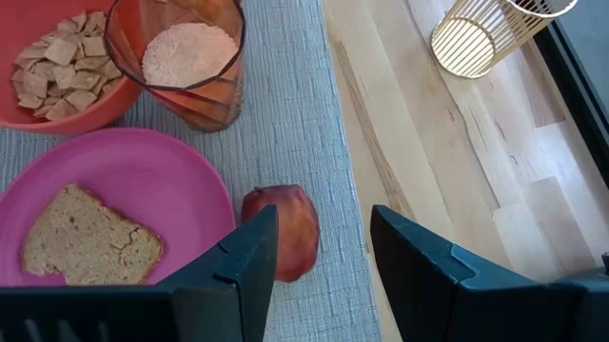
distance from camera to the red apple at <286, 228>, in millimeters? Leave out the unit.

221

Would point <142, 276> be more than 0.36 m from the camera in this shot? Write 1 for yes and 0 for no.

0

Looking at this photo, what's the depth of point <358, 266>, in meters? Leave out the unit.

0.290

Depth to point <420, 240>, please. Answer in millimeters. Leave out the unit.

78

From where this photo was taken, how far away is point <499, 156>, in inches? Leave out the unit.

13.0

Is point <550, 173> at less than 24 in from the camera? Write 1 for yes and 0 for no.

1

